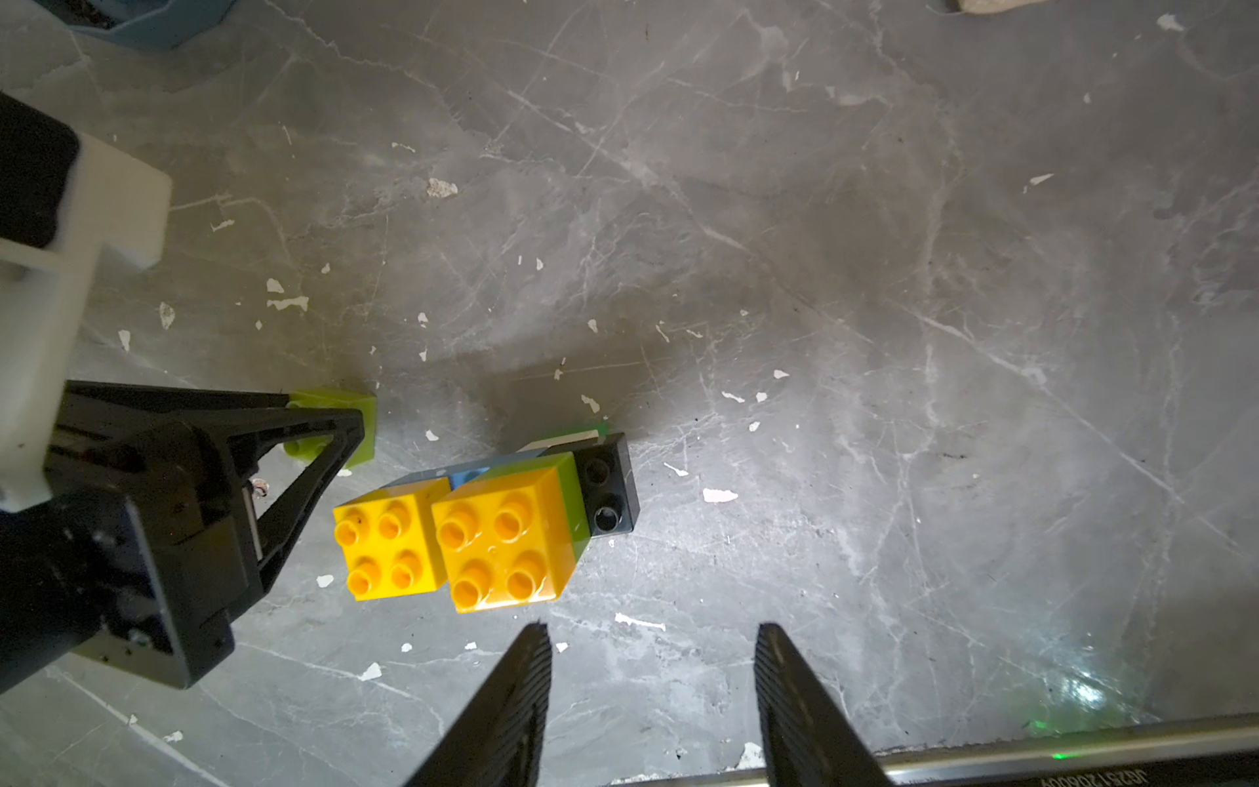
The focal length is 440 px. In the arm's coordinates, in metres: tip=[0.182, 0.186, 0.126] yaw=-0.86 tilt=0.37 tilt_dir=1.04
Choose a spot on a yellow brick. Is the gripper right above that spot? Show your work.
Yellow brick: at (387, 536)
Where the gripper would land: (679, 475)
Offset right in the image ≈ -0.091 m
Offset up in the image ≈ 0.002 m
Image right, in the arm's axes = (cos(yaw), sin(yaw)) = (cos(-0.86), sin(-0.86)) = (0.652, -0.758)
Image up, in the arm's axes = (-sin(yaw), cos(yaw)) = (0.758, 0.652)
Move = offset right × image right + offset up × image up = -0.091 × (0.652, -0.758) + 0.002 × (0.758, 0.652) = (-0.058, 0.070) m
New position = tip + move = (0.182, 0.186) + (-0.058, 0.070) = (0.124, 0.256) m
Distance to move = √((-0.058)² + 0.070²) = 0.091 m
Lined up (within 0.02 m)? 0.091 ≥ 0.02, so no
